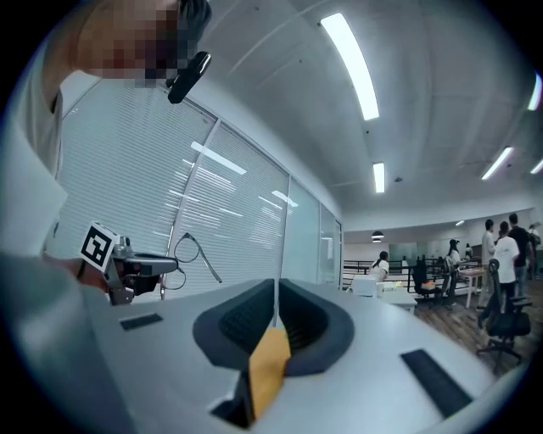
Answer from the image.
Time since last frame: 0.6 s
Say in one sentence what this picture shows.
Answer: A wide-angle view from a gripper shows its dark jaws over a pale surface, with a pair of glasses held up at the left and people in the background of a large office-like room.
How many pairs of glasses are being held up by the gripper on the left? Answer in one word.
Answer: One
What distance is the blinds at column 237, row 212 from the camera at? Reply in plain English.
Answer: 1.05 m.
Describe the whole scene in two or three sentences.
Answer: The view is through a fisheye lens in a bright room with a white ceiling, long lights and glass panels with blinds. Someone with a blurred face leans in at the upper left, near a device with a black-and-white square marker. On the right, several people stand around near desks and office chairs on a wood-look floor.
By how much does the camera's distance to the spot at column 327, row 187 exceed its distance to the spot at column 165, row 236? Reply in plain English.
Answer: The spot at column 327, row 187 is farther by 2.36 m.
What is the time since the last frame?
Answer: The time since the last frame is 0.6 s.
